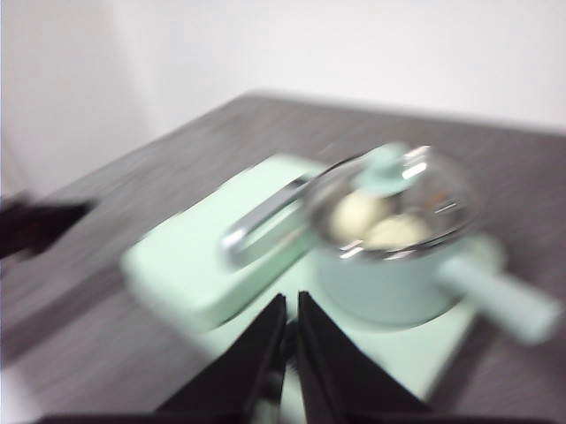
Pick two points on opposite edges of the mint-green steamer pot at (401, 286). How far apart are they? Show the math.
Real size: about 17.2 cm
Edges: (373, 321), (442, 157)
Size in the image = sqrt((442 - 373)^2 + (321 - 157)^2) = 178 px
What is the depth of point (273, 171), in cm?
55.6
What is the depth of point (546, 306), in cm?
27.1
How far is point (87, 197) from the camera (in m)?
0.781
